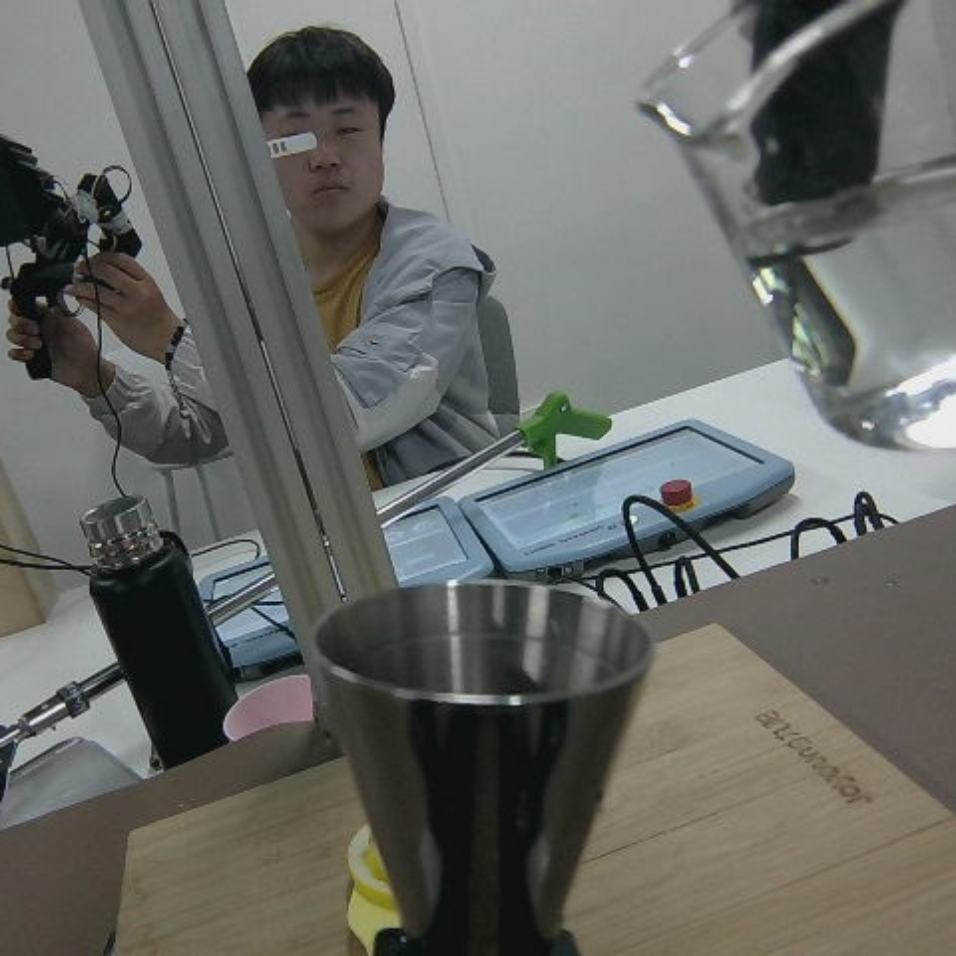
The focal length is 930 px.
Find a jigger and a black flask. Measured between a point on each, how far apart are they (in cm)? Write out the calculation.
Jigger: pixel (518, 745), depth ≈ 15.8 cm
Black flask: pixel (142, 588), depth ≈ 64.1 cm
Difference across the image ≈ 20.4 cm
Depth difference = 64.1 - 15.8 = 48.3 cm
Distance = sqrt(difference across the image^2 + depth difference^2) = sqrt(20.4^2 + 48.3^2) = 52.4 cm
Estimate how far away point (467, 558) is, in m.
0.887
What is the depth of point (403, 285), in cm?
122.5
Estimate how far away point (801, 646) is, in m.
0.493
